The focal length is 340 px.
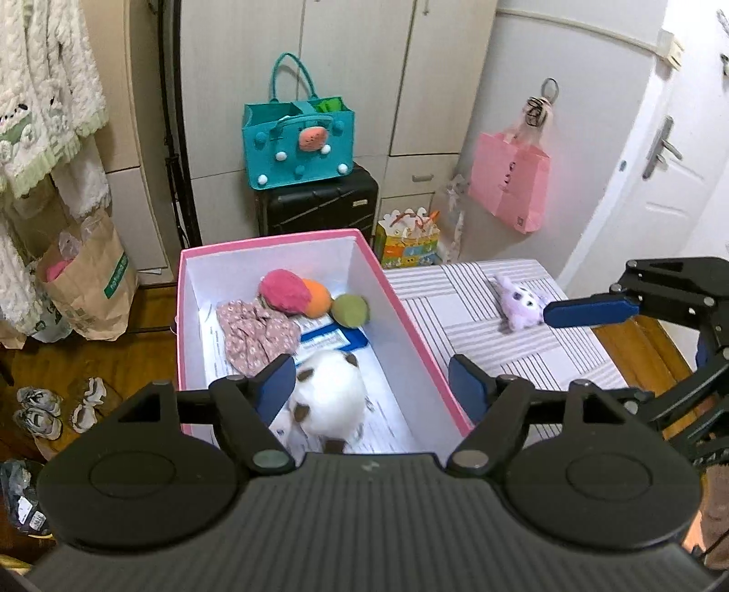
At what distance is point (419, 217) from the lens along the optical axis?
4.587 ft

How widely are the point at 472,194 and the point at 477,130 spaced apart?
0.956 ft

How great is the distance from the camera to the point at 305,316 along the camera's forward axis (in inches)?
16.01

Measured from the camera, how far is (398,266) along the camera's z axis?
4.680ft

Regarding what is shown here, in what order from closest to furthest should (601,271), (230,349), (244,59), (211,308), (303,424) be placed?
(303,424)
(230,349)
(211,308)
(244,59)
(601,271)

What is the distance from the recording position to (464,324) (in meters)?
0.460

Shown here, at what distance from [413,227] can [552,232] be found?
577 millimetres

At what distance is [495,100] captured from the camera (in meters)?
1.082

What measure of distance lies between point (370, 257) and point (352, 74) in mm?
820

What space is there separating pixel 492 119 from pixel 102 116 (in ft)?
4.280

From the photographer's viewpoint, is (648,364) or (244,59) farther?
(648,364)

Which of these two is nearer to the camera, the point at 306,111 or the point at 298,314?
the point at 298,314

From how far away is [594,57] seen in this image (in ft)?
2.097

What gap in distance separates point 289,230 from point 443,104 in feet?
2.414

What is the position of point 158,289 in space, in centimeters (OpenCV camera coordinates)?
(-87.6, 3.6, 123.5)

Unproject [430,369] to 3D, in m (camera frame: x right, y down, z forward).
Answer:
(0.053, 0.075, 0.278)

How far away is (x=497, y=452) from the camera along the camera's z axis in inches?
2.38

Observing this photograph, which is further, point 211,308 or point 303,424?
point 211,308

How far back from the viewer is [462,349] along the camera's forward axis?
426mm

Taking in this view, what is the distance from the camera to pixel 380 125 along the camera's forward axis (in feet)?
3.555

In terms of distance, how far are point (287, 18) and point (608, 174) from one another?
979 millimetres

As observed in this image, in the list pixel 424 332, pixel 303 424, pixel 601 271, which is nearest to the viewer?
pixel 303 424

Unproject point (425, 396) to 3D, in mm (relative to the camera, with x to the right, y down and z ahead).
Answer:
(52, 103, 288)
